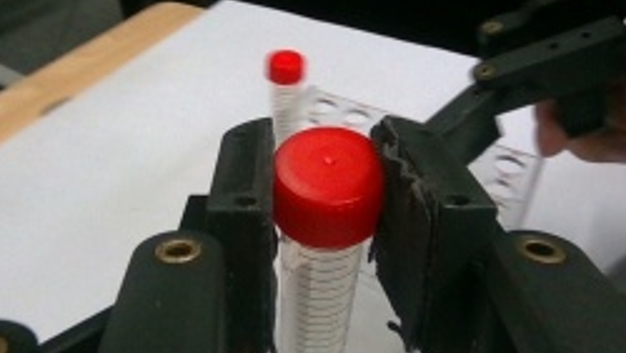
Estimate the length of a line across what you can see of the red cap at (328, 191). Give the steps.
Physical size ≈ 2.1 cm
Opposite edges: (328, 128), (328, 246)
Apparent size = 246 − 128 = 118 px
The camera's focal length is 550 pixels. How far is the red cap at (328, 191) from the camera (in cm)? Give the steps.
Depth = focal length × physical size / apparent size = 550 × 2.1 / 118 = 9.8 cm
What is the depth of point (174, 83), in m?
0.514
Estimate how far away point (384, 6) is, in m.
1.127
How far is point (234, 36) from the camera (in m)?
0.586
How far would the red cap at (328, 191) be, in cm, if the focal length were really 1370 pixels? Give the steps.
Depth = focal length × physical size / apparent size = 1370 × 2.1 / 118 = 24.4 cm
